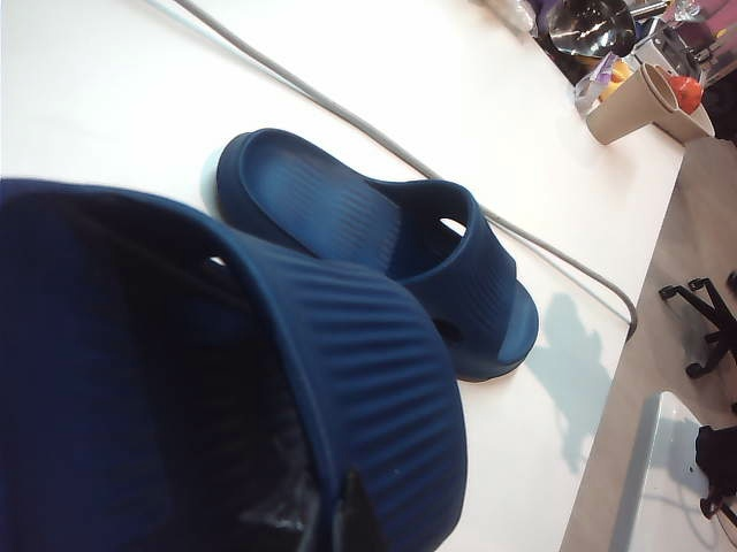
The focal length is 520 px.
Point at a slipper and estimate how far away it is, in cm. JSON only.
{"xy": [285, 192], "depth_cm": 34.9}
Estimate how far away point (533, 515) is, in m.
0.393
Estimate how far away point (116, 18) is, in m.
0.358
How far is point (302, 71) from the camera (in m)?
0.449
